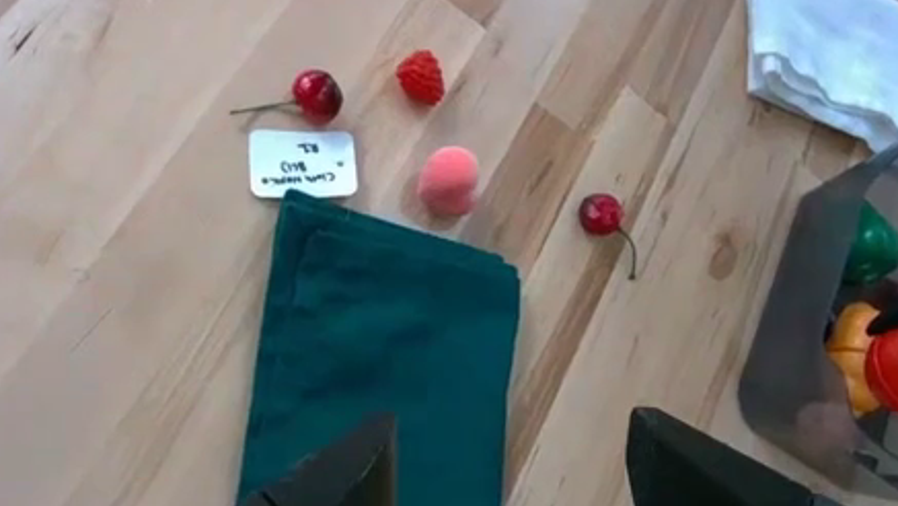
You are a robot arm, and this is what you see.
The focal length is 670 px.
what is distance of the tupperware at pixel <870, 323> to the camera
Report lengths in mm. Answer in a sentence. From the viewpoint of this photo, the tupperware at pixel <870, 323> is 372 millimeters away.
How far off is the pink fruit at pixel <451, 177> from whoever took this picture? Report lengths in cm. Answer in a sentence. The pink fruit at pixel <451, 177> lies at roughly 32.5 centimeters from the camera.
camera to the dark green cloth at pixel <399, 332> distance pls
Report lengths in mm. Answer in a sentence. Measured from the camera, the dark green cloth at pixel <399, 332> is 321 millimeters away.
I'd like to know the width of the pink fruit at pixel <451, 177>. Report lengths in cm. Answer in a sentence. Width-wise, the pink fruit at pixel <451, 177> comes in at 2.9 centimeters.
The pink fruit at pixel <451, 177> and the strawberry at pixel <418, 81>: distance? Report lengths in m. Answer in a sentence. distance from the pink fruit at pixel <451, 177> to the strawberry at pixel <418, 81> is roughly 0.057 meters
